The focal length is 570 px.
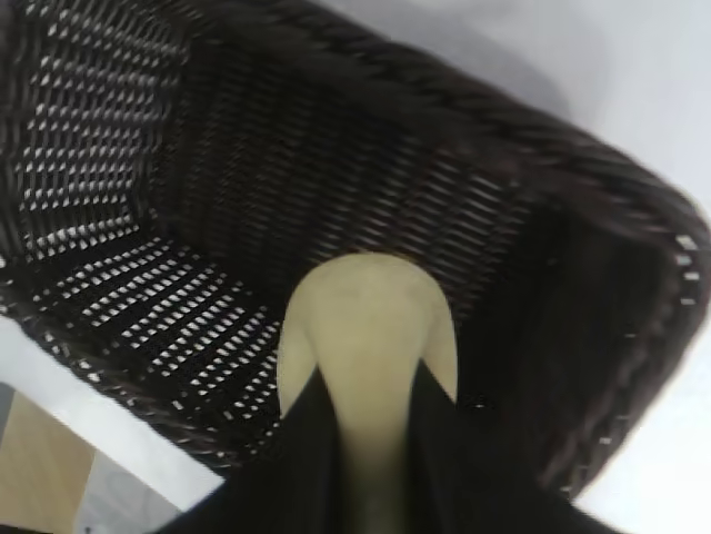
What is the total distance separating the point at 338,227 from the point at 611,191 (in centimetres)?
15.1

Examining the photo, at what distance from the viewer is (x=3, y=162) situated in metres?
0.26

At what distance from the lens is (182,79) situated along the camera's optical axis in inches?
12.01

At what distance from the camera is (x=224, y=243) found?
315mm

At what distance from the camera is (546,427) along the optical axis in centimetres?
20.2

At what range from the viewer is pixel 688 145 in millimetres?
249

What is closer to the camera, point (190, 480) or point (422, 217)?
point (422, 217)

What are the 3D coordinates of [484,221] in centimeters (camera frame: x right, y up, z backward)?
(6.0, 1.6, -27.3)

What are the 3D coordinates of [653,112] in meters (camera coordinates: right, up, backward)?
(0.128, 0.062, -0.250)

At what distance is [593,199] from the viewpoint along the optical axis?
17.1cm

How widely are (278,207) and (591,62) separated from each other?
0.16 meters

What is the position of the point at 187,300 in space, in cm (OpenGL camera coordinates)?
(-9.1, -2.5, -30.2)

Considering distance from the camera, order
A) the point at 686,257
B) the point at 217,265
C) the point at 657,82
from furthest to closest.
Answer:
the point at 217,265, the point at 657,82, the point at 686,257

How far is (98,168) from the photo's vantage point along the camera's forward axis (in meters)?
0.30

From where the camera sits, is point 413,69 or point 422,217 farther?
point 422,217

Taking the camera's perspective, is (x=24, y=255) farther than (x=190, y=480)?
No

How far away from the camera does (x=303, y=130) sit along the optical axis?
11.45 inches

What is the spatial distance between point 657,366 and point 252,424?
0.17 m

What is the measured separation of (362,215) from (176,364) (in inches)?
4.55

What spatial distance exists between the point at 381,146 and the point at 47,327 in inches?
7.10

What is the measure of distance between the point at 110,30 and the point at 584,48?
217 millimetres

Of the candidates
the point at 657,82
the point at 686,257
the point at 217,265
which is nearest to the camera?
the point at 686,257

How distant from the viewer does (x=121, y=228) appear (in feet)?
1.05
